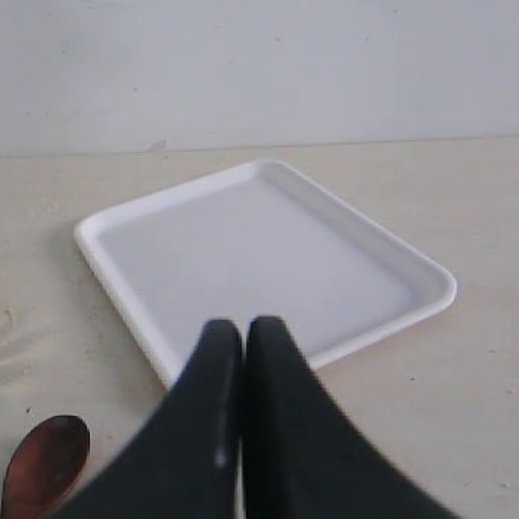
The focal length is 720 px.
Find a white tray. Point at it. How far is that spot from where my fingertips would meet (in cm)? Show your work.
Where the fingertips would meet: at (244, 368), depth ≈ 12.0 cm
White tray: at (245, 242), depth ≈ 55.2 cm
Forward = object depth - fingertip depth = 55.2 - 12.0 = 43.2 cm
Right of the fingertips ≈ -0.1 cm
Down from the fingertips ≈ 1.9 cm
Straight-line distance = sqrt(forward^2 + right^2 + down^2) = sqrt(43.2^2 + (-0.1)^2 + 1.9^2) = 43.2 cm
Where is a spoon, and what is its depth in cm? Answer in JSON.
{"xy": [49, 460], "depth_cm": 37.7}
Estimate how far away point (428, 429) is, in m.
0.372
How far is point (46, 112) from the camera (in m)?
0.727
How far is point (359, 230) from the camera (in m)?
0.542
